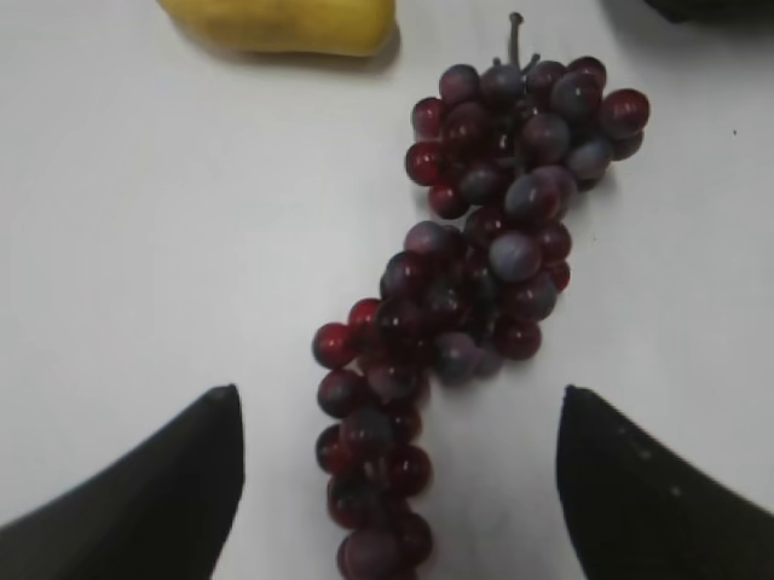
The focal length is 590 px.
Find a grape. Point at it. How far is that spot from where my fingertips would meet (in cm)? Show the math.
Where the fingertips would meet: at (398, 426), depth ≈ 12.0 cm
Grape: at (514, 254), depth ≈ 23.7 cm
Ahead = object depth - fingertip depth = 23.7 - 12.0 = 11.7 cm
Right of the fingertips ≈ 4.9 cm
Down from the fingertips ≈ -3.8 cm
Straight-line distance = sqrt(ahead^2 + right^2 + down^2) = sqrt(11.7^2 + 4.9^2 + (-3.8)^2) = 13.2 cm
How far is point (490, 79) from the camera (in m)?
0.273
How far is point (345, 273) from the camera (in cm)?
28.7
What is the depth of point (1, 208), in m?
0.288
